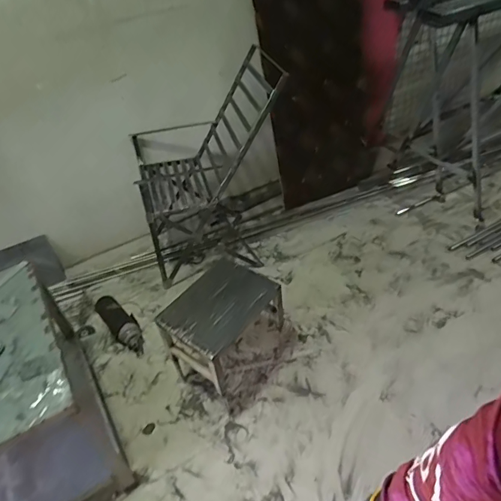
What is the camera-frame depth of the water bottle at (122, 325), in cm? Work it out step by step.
Edge pixels: (102, 296), (142, 353)
True span across the view ≈ 30.4 cm
Span in the image = √((142 - 102)² + (353 - 296)²) = 70 px
Focal length ≈ 420 px
Distance = focal length × true span / span in the image = 420 × 30.4 / 70 = 182.4 cm
